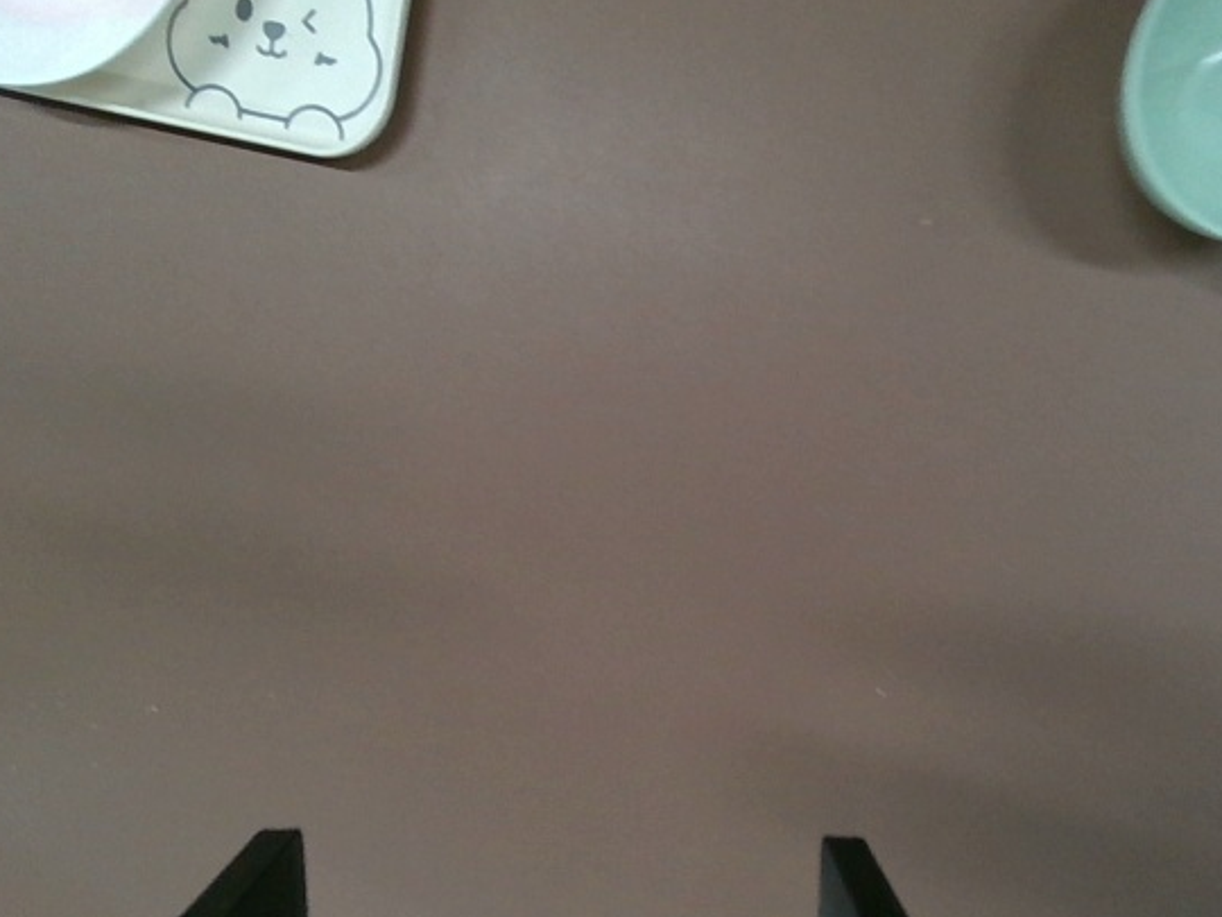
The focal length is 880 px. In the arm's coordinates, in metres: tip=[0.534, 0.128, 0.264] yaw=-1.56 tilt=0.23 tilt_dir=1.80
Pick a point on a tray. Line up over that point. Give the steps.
Tray: at (263, 69)
Spot straight below the gripper: (724, 570)
Offset right in the picture: about -0.224 m
Offset up in the picture: about 0.243 m
Picture right, in the arm's axes = (cos(yaw), sin(yaw)) = (cos(-1.56), sin(-1.56)) = (0.011, -1.000)
Picture up, in the arm's axes = (-sin(yaw), cos(yaw)) = (1.000, 0.011)
Move = offset right * picture right + offset up * picture up = -0.224 * (0.011, -1.000) + 0.243 * (1.000, 0.011) = (0.241, 0.227) m
New position = tip + move = (0.534, 0.128) + (0.241, 0.227) = (0.775, 0.355) m
Distance to move = sqrt(0.241^2 + 0.227^2) = 0.331 m
Lined up before moving (within 0.02 m)? 0.331 >= 0.02, so no
